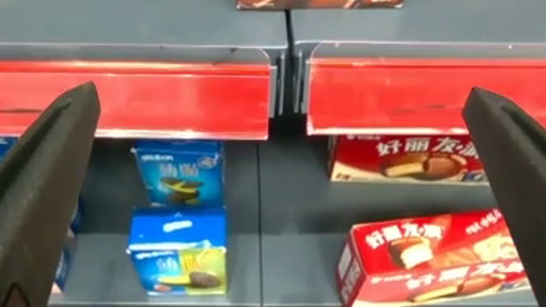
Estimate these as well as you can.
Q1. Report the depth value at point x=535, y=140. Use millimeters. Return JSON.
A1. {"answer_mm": 103}

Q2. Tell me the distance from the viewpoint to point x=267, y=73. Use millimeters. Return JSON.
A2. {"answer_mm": 236}

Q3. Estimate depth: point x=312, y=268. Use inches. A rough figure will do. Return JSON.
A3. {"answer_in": 24}

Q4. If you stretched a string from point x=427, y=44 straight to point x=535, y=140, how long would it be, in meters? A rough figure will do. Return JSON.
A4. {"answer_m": 0.15}

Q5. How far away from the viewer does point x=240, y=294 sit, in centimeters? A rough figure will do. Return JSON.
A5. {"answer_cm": 58}

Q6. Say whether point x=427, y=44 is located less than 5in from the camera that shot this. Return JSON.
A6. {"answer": false}

